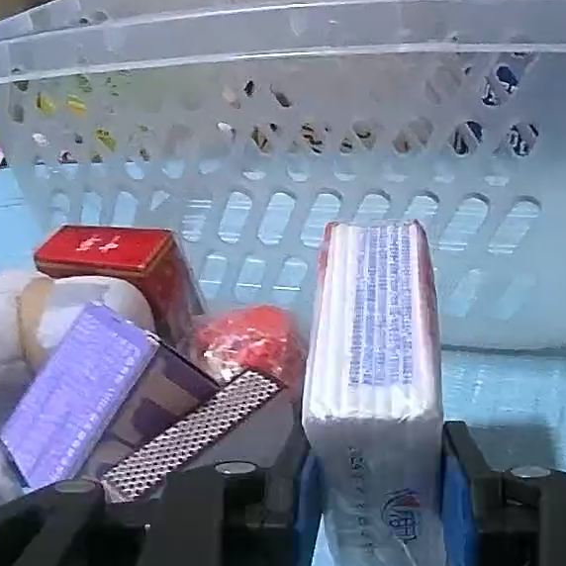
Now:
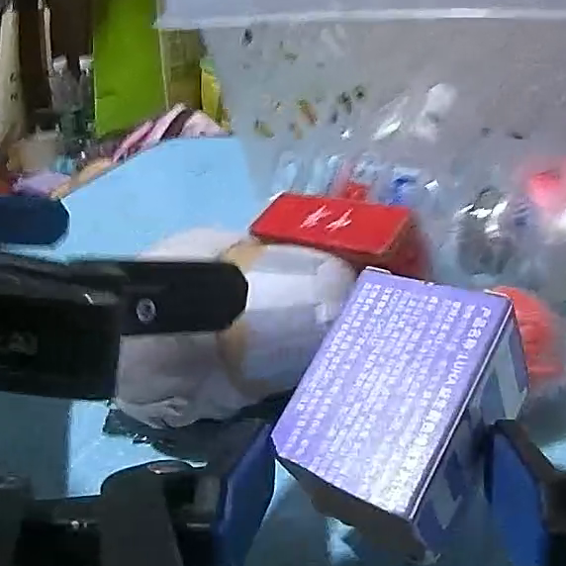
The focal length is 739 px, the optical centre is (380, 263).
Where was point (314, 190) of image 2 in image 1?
[89, 220]
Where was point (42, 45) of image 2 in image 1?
out of view
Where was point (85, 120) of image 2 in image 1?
out of view
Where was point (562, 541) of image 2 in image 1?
on the gripper
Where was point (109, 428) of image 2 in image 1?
out of view
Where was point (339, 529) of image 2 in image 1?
hidden
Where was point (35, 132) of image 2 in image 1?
out of view
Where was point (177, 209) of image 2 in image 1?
out of view
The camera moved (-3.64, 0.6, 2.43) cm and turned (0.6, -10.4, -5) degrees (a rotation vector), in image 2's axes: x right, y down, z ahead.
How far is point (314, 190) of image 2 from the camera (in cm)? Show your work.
Same point in image 1: (89, 220)
Lens distortion: too large to triangulate
Depth ≈ 26.8 cm
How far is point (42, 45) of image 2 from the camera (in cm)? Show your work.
Same point in image 1: out of view, so can't triangulate
Depth ≈ 146.5 cm
